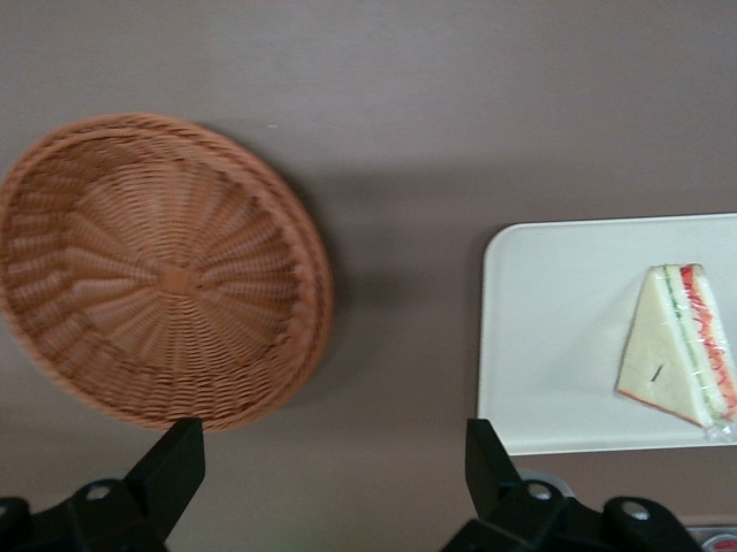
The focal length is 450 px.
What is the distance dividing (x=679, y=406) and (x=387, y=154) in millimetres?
337

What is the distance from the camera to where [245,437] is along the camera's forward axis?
0.504 metres

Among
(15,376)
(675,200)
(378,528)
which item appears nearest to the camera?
(675,200)

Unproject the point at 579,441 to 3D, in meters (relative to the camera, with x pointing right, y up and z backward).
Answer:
(0.236, -0.180, -0.503)

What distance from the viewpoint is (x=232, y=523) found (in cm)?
55.2

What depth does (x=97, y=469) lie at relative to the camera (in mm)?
522

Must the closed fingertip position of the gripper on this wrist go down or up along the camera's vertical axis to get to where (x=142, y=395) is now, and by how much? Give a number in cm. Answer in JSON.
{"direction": "down", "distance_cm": 6.0}

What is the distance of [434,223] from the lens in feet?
1.361

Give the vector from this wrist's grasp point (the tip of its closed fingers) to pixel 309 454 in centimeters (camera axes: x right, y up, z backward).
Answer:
(-6.0, -14.7, -34.9)

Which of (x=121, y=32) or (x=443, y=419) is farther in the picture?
(x=443, y=419)

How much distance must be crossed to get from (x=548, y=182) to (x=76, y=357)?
47.2 centimetres

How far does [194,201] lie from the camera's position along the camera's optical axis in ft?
1.286

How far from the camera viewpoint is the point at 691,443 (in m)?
0.502

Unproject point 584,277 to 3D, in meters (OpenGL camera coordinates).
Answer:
(0.207, 0.004, -0.432)

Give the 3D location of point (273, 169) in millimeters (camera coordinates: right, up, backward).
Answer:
(-87, 100, -396)

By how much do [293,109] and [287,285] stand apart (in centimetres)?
15.6

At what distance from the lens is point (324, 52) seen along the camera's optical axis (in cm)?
36.3

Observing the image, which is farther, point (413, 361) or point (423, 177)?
point (413, 361)

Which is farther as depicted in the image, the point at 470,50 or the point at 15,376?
the point at 15,376

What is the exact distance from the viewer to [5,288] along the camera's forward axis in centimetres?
38.1

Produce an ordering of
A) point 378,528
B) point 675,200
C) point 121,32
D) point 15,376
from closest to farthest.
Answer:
point 121,32 → point 675,200 → point 15,376 → point 378,528

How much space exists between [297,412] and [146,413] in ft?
0.493

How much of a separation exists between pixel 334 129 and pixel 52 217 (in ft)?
0.848

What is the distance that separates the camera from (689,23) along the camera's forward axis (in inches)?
14.05

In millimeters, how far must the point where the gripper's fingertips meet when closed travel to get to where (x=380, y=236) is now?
273

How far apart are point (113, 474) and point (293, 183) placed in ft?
1.349

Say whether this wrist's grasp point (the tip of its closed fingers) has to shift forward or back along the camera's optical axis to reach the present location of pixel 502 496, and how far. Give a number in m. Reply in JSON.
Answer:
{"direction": "back", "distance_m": 0.053}
